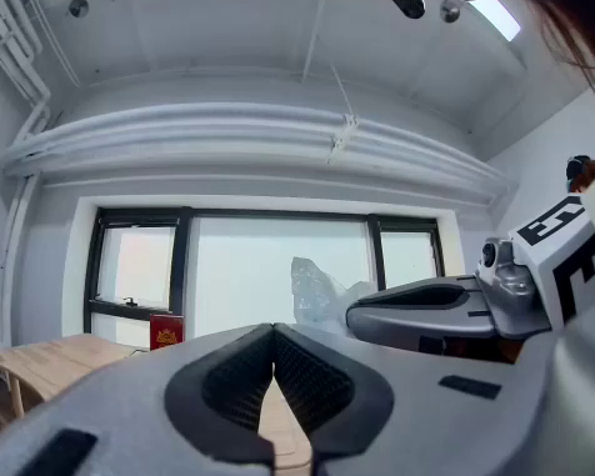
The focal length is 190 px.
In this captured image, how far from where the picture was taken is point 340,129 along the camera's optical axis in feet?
3.190

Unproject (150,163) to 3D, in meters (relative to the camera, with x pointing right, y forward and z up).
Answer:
(-1.076, 1.085, 0.564)

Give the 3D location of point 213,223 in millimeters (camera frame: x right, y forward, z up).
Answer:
(-709, 1482, 126)

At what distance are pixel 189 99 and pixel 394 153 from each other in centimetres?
176.7

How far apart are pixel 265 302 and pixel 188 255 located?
0.731 m

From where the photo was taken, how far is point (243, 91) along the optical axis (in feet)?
4.627

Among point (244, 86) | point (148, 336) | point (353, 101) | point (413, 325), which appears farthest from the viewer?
point (353, 101)

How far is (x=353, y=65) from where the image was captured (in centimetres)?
155.7

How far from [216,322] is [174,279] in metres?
0.477

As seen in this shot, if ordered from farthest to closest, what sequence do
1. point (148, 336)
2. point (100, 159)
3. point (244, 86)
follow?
point (244, 86) > point (148, 336) > point (100, 159)

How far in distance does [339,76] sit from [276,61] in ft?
2.269

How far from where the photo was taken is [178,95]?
125.5 cm

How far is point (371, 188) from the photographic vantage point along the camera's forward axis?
1514mm

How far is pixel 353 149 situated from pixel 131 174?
1.653 meters

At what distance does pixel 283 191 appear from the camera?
132.1cm

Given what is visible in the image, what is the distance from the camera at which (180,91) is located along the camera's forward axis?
1.269 meters

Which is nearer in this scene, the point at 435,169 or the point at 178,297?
the point at 178,297

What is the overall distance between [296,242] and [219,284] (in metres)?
0.723

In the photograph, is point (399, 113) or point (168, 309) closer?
point (168, 309)

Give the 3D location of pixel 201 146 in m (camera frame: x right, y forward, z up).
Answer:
(-0.566, 0.973, 0.557)

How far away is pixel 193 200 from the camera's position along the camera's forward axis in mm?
1261

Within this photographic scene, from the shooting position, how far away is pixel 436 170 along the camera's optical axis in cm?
137.2

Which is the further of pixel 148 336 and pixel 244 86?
pixel 244 86
